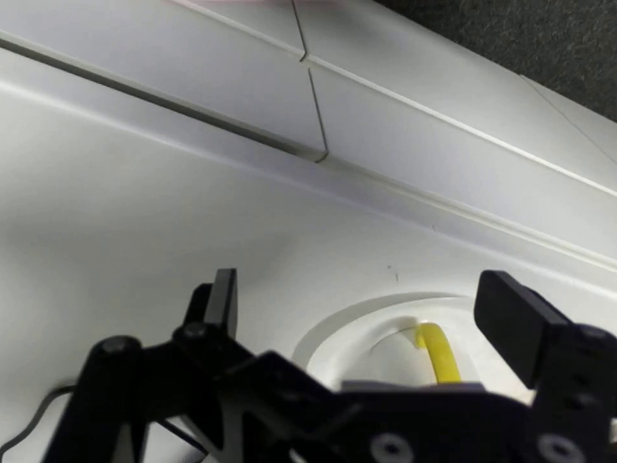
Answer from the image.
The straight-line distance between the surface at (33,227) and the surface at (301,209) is 17.1 cm.
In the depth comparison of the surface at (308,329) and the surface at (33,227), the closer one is the surface at (33,227).
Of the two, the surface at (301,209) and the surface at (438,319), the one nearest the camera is the surface at (301,209).
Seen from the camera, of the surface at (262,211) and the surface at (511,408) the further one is the surface at (262,211).
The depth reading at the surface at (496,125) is 61.0 cm.
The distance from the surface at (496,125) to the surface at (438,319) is 35.5 cm.
